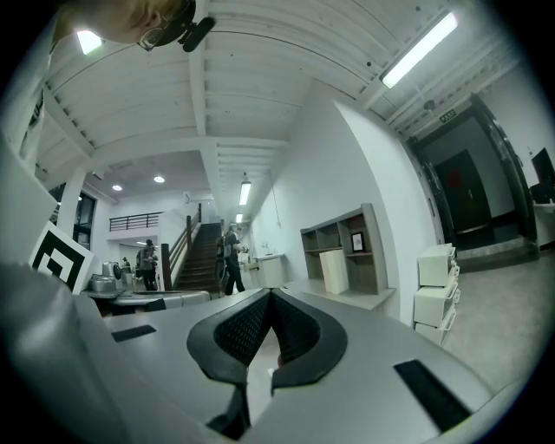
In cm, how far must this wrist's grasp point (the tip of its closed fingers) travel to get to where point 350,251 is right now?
113.0

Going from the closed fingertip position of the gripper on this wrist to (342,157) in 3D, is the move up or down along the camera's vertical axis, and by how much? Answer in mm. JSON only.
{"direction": "up", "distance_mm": 650}

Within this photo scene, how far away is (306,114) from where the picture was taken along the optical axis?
1413mm

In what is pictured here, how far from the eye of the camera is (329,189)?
127.7 cm

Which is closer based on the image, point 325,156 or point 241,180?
point 325,156

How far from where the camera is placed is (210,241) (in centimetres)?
452.6

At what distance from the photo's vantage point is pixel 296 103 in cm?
143.7

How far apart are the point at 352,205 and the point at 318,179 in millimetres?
529

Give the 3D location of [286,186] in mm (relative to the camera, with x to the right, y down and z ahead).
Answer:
(183, -610, 2158)

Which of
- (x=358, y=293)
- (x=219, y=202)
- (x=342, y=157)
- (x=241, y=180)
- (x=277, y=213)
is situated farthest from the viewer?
(x=219, y=202)

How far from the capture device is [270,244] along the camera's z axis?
10.340 ft

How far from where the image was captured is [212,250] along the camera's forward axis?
4.17m

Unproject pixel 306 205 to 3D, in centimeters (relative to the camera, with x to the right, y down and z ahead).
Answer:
(40.5, -21.2, 168.5)

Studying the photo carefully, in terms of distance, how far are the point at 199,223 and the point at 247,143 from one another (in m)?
4.84

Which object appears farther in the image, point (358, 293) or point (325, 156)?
point (325, 156)

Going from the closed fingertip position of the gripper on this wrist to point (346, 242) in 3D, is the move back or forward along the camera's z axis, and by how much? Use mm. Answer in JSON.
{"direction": "forward", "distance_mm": 915}

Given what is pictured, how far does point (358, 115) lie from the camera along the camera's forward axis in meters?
1.11

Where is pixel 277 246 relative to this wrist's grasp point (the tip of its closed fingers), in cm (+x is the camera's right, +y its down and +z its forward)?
(3.5, 47.5, 265.9)

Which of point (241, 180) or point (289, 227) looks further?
point (241, 180)

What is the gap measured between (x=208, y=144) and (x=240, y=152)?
2.321 ft

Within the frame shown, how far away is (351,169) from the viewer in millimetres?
991

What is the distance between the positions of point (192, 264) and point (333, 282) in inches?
159.24

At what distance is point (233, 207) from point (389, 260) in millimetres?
4297

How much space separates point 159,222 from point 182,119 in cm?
259.4

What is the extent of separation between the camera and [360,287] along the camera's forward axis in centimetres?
90.2

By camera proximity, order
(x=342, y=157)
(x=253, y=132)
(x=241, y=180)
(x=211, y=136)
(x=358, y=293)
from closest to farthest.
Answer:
(x=358, y=293) < (x=342, y=157) < (x=211, y=136) < (x=253, y=132) < (x=241, y=180)

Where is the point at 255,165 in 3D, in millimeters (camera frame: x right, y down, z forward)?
(-432, -1211, 2636)
